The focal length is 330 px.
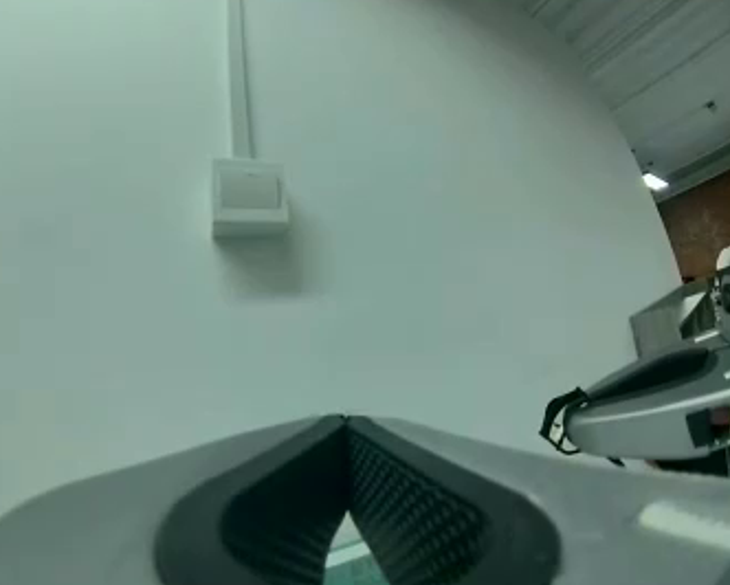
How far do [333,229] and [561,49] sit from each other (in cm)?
189.8

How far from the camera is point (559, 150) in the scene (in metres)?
0.88

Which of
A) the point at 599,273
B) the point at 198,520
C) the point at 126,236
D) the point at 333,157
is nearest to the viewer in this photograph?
the point at 198,520

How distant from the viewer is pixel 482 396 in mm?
495

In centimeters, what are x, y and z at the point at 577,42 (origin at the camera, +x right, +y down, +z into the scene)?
(135.8, -149.8, 154.5)

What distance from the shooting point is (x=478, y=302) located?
1.756 ft

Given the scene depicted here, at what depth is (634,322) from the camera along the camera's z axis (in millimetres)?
830

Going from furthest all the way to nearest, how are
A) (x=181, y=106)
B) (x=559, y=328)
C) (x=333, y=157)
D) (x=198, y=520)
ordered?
(x=559, y=328) → (x=333, y=157) → (x=181, y=106) → (x=198, y=520)

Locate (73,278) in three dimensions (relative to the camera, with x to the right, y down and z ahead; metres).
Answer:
(-0.296, -0.007, 0.269)

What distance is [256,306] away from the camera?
1.185ft

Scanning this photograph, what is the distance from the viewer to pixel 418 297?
476 millimetres

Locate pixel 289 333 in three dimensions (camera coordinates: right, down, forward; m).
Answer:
(-0.086, 0.047, 0.374)

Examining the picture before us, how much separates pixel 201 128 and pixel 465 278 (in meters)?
0.45

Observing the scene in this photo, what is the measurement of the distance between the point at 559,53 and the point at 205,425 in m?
2.04

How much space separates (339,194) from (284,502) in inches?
16.49

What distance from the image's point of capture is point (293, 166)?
423mm

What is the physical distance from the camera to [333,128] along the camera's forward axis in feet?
1.55

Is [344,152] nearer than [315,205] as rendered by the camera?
No

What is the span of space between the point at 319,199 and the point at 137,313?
0.869 feet

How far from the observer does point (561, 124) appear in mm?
966

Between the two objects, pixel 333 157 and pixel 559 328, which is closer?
pixel 333 157

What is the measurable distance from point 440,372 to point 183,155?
44.7cm

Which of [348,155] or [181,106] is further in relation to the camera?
[348,155]
